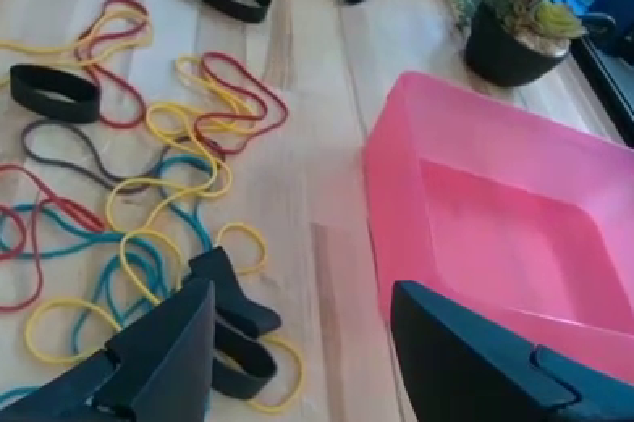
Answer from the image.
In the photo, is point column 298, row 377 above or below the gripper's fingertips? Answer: below
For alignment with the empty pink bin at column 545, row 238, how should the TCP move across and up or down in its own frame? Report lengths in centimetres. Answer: right: 21.8, down: 11.1
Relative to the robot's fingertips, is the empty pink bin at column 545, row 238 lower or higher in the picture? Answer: higher
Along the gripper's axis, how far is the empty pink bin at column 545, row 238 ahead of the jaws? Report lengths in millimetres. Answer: 301
